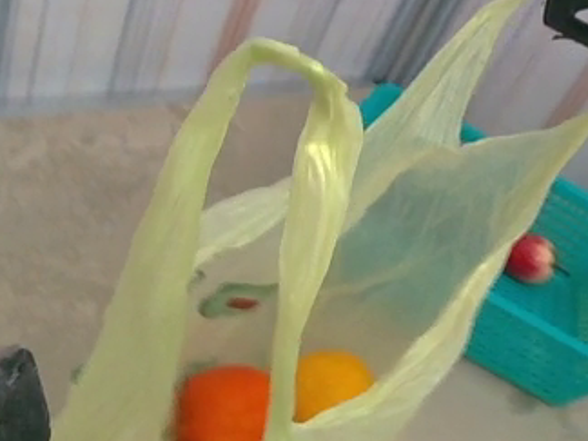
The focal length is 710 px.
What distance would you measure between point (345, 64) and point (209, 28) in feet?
0.838

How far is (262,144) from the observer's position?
0.802 meters

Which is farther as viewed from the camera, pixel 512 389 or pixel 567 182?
pixel 567 182

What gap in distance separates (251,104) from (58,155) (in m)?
0.249

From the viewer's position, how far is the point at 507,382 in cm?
68.0

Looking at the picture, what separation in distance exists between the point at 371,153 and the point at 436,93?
47mm

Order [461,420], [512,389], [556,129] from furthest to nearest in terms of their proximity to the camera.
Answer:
[512,389]
[461,420]
[556,129]

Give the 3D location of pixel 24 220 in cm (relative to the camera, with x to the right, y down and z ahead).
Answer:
(-22.1, -0.2, 61.4)

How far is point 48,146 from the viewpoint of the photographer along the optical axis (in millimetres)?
684

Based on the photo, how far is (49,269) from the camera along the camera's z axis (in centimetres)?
59.0

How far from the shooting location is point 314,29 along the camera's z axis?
911 millimetres

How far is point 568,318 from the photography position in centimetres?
76.9

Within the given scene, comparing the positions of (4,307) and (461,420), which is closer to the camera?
(4,307)

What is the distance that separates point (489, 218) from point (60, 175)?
1.402 ft

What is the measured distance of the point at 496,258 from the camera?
35.5cm

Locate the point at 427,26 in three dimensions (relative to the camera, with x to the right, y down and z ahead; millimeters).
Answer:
(192, -279, 984)

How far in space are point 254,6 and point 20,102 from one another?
0.911ft

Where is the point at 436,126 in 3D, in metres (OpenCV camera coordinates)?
(0.074, -0.049, 0.360)

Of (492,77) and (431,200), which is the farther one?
(492,77)

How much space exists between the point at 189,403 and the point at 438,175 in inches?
9.20

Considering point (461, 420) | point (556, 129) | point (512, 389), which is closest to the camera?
point (556, 129)

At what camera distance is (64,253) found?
23.88 inches

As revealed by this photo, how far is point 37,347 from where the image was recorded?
0.541 m
